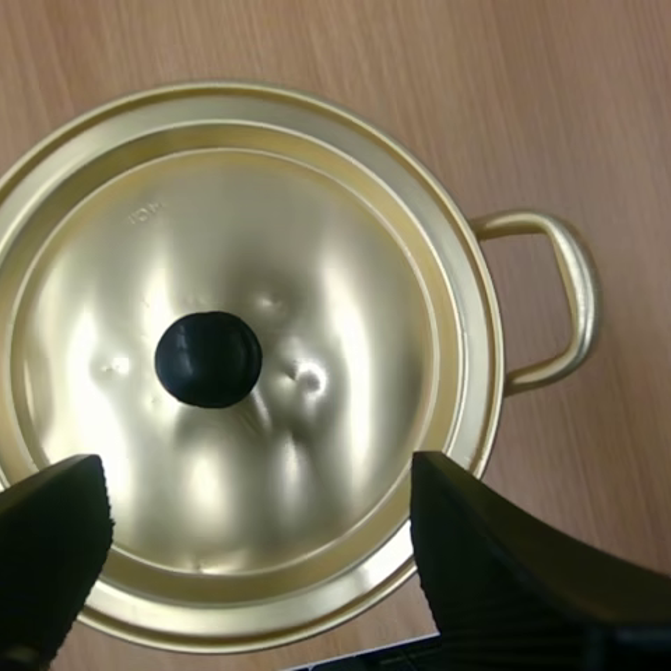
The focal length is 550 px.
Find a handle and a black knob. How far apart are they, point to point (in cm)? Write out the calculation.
Handle: pixel (520, 222), depth ≈ 16.3 cm
Black knob: pixel (210, 350), depth ≈ 14.9 cm
Offset in the image plane ≈ 9.8 cm
Depth offset = 16.3 - 14.9 = 1.4 cm
Straight-line distance = √(offset in the image plane² + depth offset²) = √(9.8² + 1.4²) = 9.9 cm
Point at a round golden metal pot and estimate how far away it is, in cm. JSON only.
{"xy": [256, 203], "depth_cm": 17.1}
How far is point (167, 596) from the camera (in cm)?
15.7
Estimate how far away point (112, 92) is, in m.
0.24
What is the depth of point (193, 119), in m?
0.17
